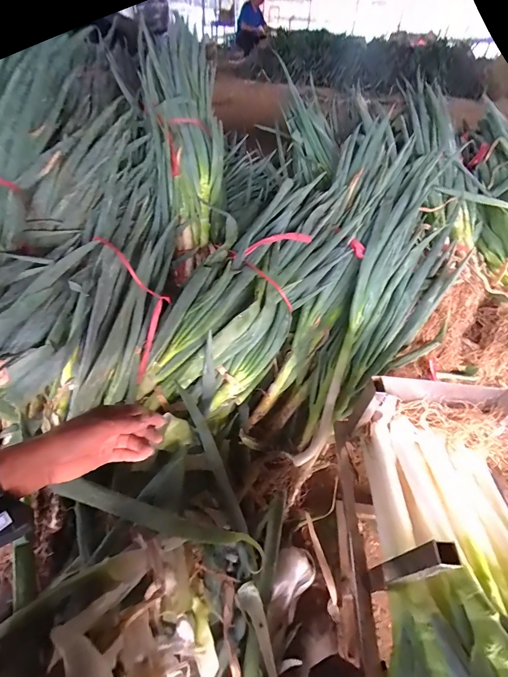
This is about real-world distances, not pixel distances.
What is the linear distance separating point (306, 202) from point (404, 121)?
2.025 ft

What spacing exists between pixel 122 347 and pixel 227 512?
45.9 centimetres

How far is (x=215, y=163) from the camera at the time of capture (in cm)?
93.5

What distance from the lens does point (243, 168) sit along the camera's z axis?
3.527 feet

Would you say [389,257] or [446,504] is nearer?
[446,504]

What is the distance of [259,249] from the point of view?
80.4 cm

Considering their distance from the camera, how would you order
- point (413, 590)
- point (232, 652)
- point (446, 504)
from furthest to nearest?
1. point (446, 504)
2. point (232, 652)
3. point (413, 590)

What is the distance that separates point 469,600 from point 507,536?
0.146m

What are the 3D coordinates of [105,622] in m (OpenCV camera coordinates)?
(-0.225, 0.429, 0.487)

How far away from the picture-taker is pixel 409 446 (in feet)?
2.071

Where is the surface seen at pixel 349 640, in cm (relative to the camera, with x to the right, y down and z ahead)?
(18.0, 57.1, 61.0)

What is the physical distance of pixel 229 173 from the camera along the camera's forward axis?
3.531ft

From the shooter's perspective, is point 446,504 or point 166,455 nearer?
point 446,504

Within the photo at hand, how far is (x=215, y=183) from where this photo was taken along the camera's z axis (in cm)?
94.9

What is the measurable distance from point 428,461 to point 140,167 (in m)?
1.023

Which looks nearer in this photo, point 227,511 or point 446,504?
point 446,504

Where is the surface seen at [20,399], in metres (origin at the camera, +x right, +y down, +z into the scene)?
(-0.586, 0.152, 0.809)

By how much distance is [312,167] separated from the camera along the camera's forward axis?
0.998 meters

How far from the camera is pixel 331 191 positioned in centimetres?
87.9

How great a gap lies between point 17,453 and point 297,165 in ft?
3.444

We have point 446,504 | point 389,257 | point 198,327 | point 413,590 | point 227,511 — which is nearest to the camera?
point 413,590

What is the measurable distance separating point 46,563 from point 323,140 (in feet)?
4.315

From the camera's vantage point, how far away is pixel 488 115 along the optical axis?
3.657 ft
